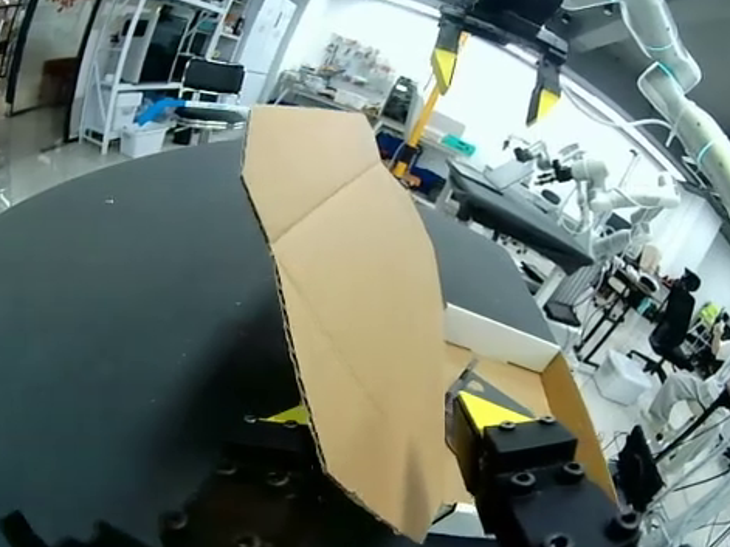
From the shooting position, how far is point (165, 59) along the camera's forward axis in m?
2.135

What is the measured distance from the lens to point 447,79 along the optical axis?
227 mm

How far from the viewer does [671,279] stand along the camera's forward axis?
3885mm

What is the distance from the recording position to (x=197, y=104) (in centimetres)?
130.6

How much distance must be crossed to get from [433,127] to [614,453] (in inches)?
173.56

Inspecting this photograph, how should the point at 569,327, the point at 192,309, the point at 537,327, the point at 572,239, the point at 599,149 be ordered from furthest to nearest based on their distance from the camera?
the point at 599,149, the point at 569,327, the point at 572,239, the point at 537,327, the point at 192,309

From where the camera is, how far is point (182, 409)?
0.156 metres

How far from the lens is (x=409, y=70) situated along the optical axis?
4041 mm

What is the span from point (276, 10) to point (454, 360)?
4524 mm

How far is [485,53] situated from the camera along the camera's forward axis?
3710 mm

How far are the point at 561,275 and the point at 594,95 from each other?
4.067m

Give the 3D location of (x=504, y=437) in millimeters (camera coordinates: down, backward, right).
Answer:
(43, -72, 35)

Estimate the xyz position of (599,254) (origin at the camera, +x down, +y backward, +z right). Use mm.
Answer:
(-117, -1612, 1404)

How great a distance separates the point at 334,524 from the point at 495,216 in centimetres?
129.0

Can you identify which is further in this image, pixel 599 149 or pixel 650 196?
pixel 599 149

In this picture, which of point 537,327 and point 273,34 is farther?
point 273,34

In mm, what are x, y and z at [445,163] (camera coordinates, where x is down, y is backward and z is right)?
(-1560, -4337, 1110)

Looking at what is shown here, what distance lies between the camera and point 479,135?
13.923ft

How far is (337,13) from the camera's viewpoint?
3.809m

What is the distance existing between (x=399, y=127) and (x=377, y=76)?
37.57 inches

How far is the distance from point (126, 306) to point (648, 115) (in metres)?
5.800

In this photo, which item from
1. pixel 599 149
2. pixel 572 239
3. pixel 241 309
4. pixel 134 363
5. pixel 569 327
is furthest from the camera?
pixel 599 149

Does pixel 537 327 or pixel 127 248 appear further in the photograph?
pixel 537 327
